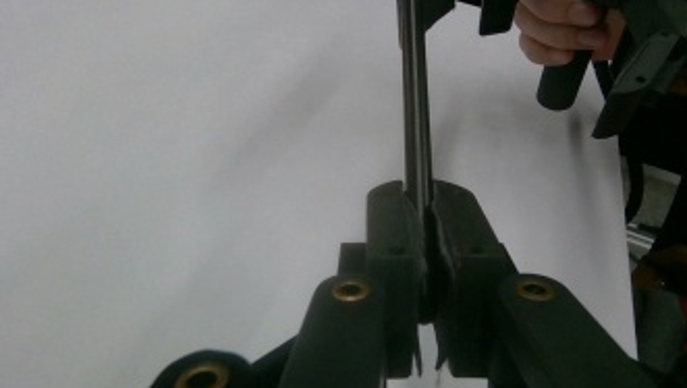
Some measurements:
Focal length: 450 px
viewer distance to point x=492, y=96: 36.1 centimeters.
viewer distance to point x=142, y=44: 34.0 centimeters.
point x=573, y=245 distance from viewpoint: 24.9 centimeters.
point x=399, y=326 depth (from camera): 7.8 centimeters.
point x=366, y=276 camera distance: 7.4 centimeters.
